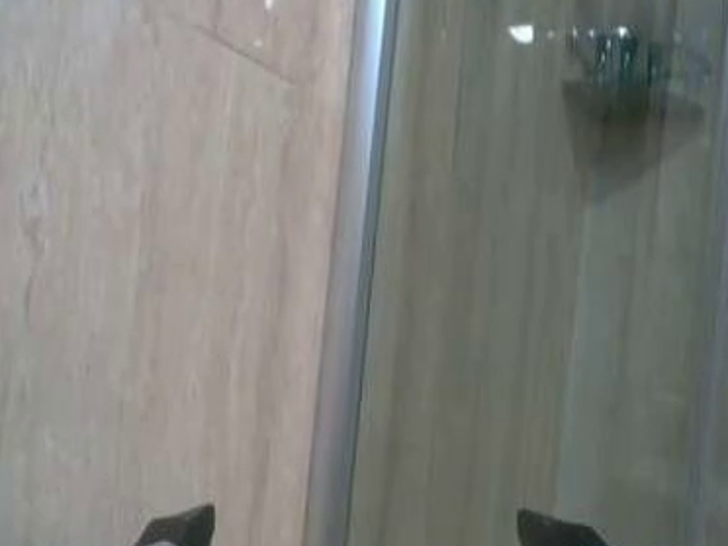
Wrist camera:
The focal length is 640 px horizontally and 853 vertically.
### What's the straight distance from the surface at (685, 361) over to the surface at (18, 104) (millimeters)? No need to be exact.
563

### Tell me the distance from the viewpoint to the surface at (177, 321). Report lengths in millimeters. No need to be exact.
585

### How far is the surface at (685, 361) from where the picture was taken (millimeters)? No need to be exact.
560

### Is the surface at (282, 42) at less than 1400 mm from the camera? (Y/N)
Y

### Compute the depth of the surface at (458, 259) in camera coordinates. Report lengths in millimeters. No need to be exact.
697

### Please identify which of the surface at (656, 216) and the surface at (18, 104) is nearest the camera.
surface at (18, 104)

